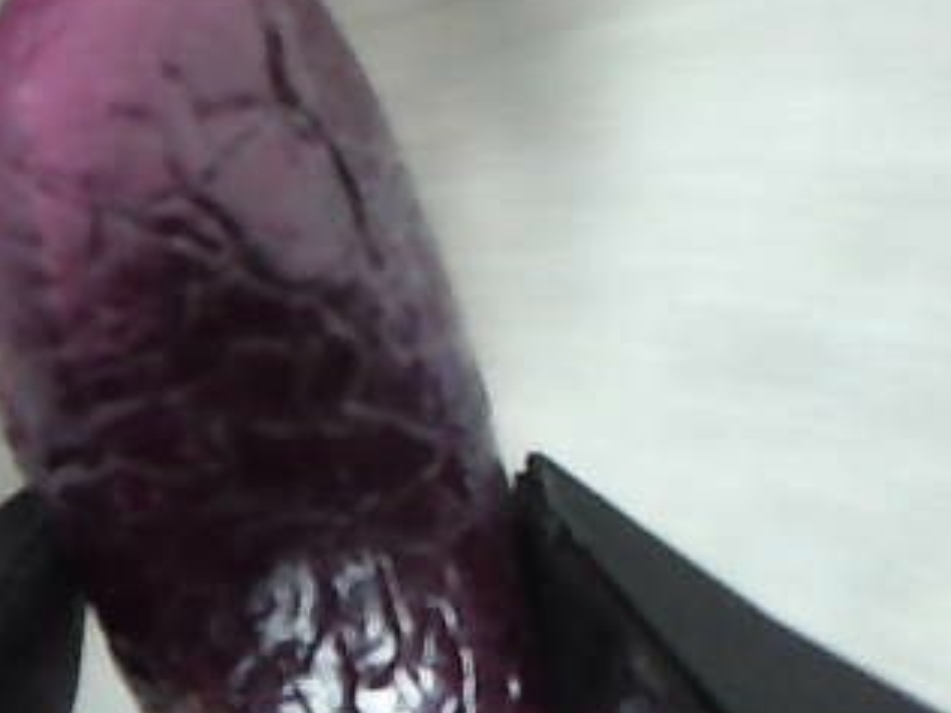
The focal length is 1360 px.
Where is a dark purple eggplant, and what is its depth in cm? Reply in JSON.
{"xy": [221, 407], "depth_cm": 10.0}
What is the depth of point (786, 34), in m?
0.192
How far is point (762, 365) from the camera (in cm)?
20.0
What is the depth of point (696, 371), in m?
0.197
